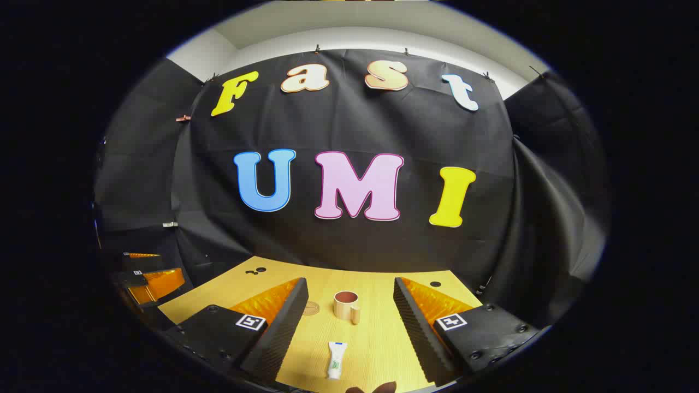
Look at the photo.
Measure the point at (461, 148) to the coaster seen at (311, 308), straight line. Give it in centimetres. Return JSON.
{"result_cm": 92.9}
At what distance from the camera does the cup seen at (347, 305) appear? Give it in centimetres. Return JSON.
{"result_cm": 41.9}
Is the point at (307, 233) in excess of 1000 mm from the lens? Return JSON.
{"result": false}
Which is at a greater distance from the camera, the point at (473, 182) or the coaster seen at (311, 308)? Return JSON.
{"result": "point at (473, 182)"}
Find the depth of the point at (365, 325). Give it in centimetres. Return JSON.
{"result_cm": 40.2}
